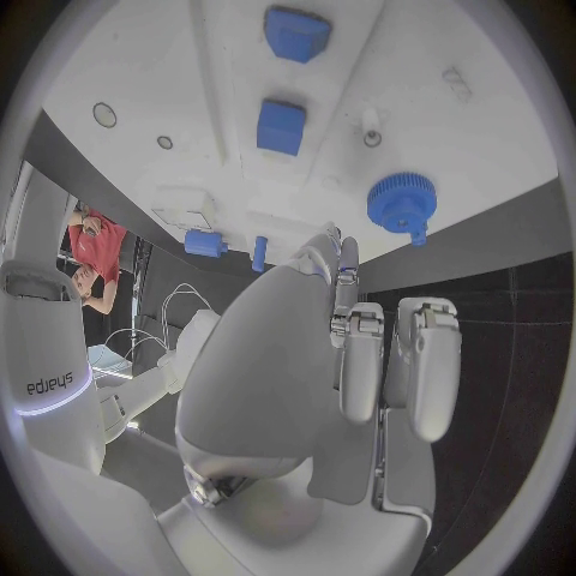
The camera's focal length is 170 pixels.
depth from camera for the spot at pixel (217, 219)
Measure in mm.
Around 203 mm.
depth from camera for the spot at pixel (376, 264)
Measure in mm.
301 mm, roughly.
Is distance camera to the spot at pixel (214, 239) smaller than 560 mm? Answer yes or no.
yes
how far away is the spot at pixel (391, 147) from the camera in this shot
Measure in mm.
Estimated at 77 mm.
